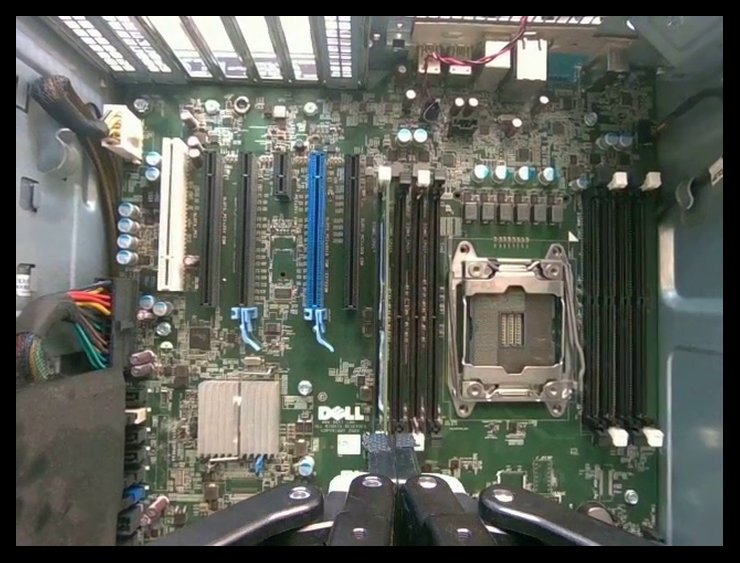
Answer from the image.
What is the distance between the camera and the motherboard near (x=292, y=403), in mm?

256 mm

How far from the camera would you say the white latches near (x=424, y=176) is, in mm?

243 mm

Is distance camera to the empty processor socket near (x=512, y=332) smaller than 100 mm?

No

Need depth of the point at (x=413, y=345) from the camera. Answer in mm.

257 mm

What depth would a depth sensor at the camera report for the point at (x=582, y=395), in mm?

261 mm

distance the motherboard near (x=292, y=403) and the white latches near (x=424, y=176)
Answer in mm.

151 mm

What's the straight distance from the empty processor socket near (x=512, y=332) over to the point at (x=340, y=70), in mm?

181 mm

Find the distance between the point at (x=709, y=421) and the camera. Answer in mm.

228 mm

